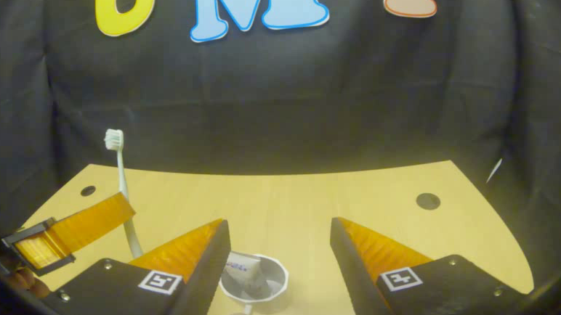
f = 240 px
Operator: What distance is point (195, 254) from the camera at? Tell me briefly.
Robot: About 107 millimeters.
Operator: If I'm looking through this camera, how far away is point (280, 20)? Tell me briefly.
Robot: It's about 453 millimeters away.
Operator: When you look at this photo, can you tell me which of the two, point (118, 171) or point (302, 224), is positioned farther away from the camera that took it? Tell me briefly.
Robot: Point (118, 171) is the farther one.
